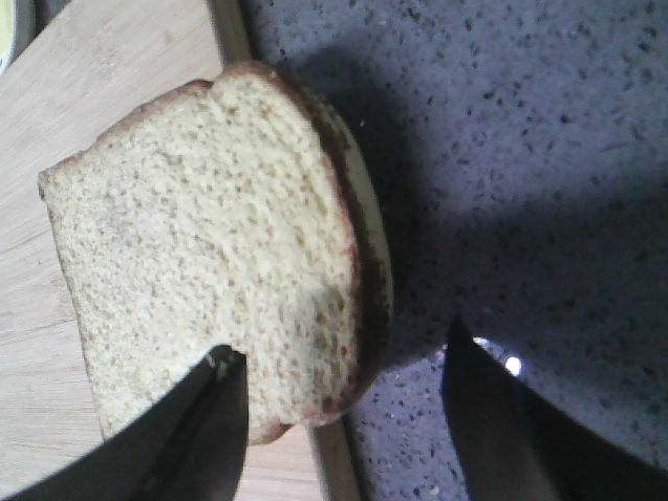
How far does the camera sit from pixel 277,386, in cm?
14.7 cm
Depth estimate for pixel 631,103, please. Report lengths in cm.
11.9 cm
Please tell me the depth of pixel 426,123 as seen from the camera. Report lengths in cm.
14.8 cm
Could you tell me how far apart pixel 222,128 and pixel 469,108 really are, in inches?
2.7 in
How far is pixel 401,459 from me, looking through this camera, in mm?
167 mm
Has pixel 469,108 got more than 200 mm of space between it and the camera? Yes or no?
no
